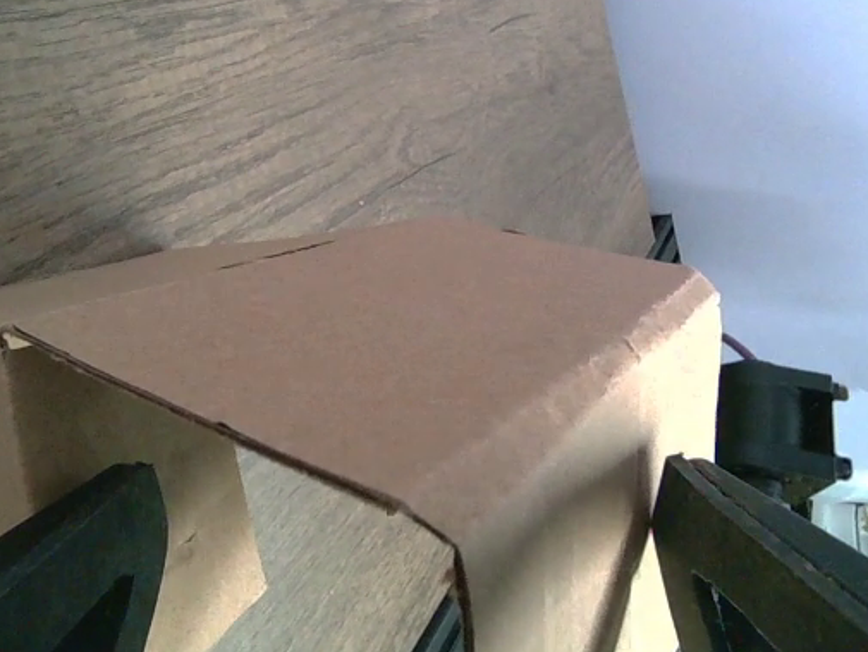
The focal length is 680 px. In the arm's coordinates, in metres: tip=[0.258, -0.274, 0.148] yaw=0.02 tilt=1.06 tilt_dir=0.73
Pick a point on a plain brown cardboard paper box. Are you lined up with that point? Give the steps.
Plain brown cardboard paper box: at (489, 382)
Going straight down, the gripper lands at: (410, 500)
Error right in the image ≈ -0.014 m (as if seen from straight overhead; perspective puts the point's pixel right of the landing spot)
Error up in the image ≈ 0.016 m
Image right, in the arm's axes = (cos(yaw), sin(yaw)) = (cos(0.02), sin(0.02)) = (1.000, 0.020)
Image up, in the arm's axes = (-sin(yaw), cos(yaw)) = (-0.020, 1.000)
Move = error right × image right + error up × image up = -0.014 × (1.000, 0.020) + 0.016 × (-0.020, 1.000) = (-0.014, 0.016) m
Goal = tip + move = (0.258, -0.274) + (-0.014, 0.016) = (0.244, -0.258) m
Length of the move = √((-0.014)² + 0.016²) = 0.021 m
Lined up (within 0.02 m)? 0.021 ≥ 0.02, so no
